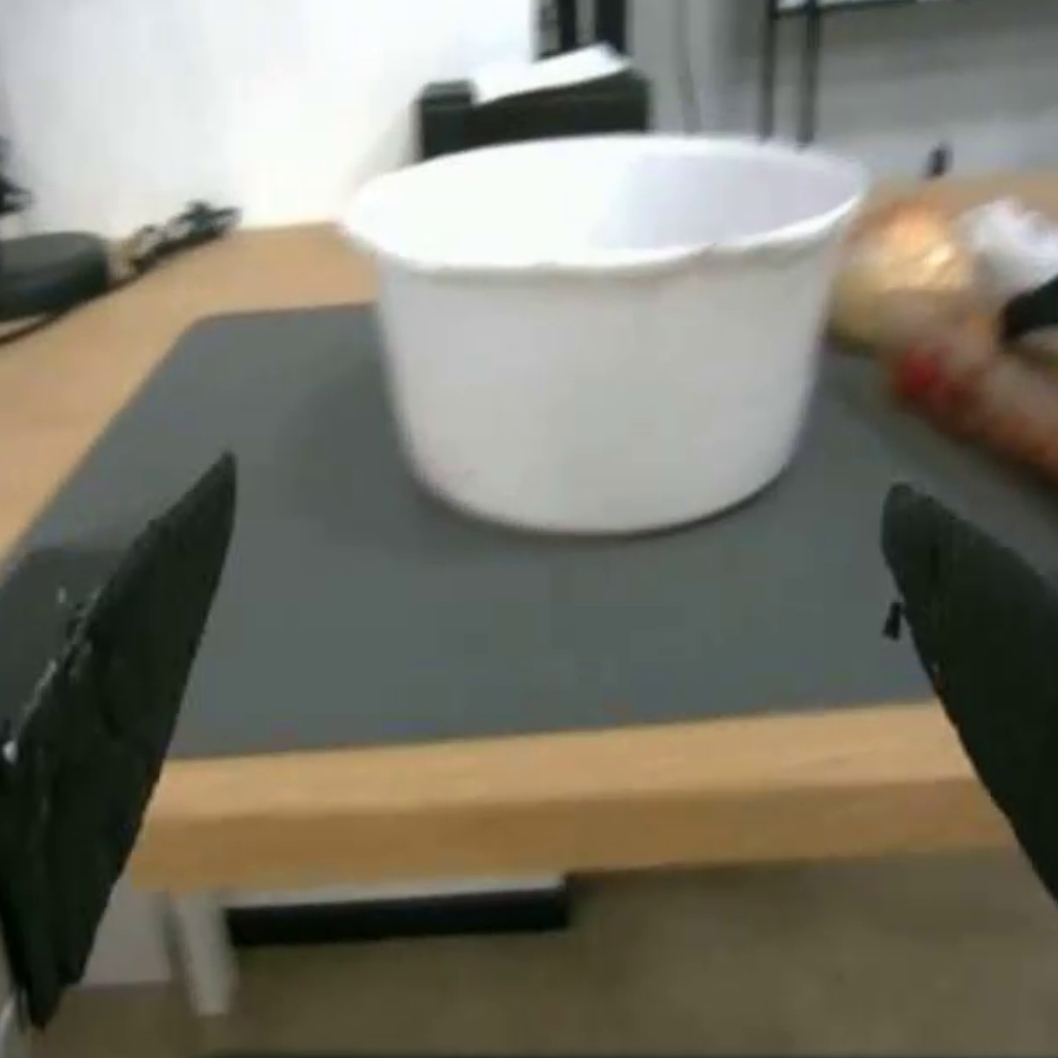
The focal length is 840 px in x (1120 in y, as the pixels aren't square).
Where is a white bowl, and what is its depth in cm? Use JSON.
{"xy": [605, 303], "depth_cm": 31.2}
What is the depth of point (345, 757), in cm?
27.8
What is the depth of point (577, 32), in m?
0.991
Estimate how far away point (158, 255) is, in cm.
79.6
